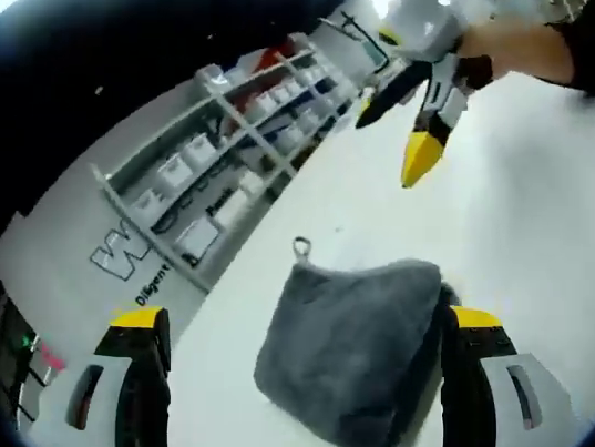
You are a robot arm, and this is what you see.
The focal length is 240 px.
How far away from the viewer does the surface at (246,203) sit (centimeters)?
Roughly 241.5 centimeters from the viewpoint.
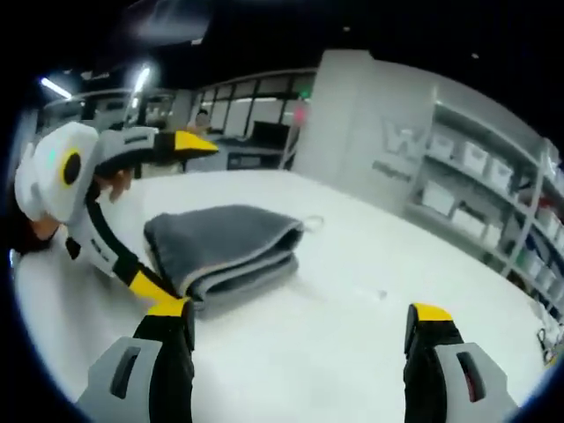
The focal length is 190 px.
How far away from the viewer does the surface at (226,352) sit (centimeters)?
Roughly 13.6 centimeters from the viewpoint.
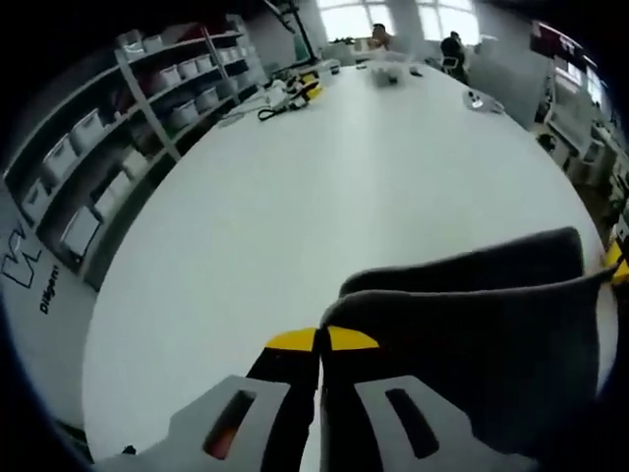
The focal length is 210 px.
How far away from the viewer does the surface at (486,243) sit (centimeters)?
Roughly 17.6 centimeters from the viewpoint.
